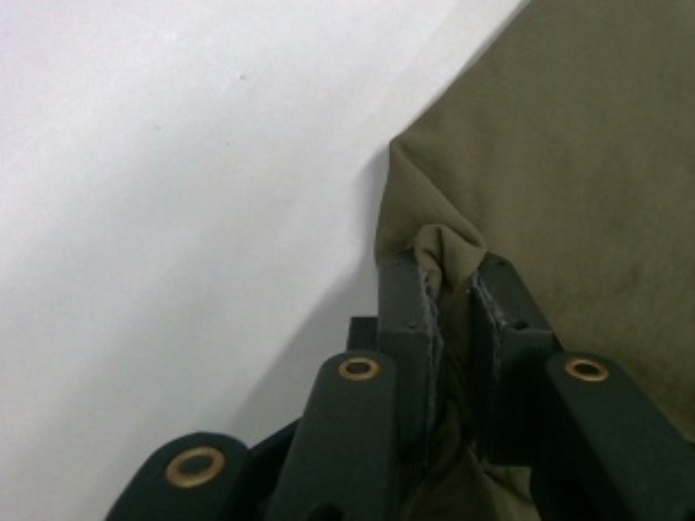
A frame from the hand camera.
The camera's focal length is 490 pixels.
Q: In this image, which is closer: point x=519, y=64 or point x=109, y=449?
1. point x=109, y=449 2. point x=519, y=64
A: 1
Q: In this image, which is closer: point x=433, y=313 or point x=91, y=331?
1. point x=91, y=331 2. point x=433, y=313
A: 2
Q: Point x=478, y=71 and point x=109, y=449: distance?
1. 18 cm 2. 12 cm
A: 2
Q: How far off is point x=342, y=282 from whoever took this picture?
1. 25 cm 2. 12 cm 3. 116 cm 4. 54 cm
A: 2
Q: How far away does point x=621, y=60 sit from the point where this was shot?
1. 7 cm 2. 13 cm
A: 2
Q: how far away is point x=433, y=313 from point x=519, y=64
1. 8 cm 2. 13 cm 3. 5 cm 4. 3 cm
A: 1
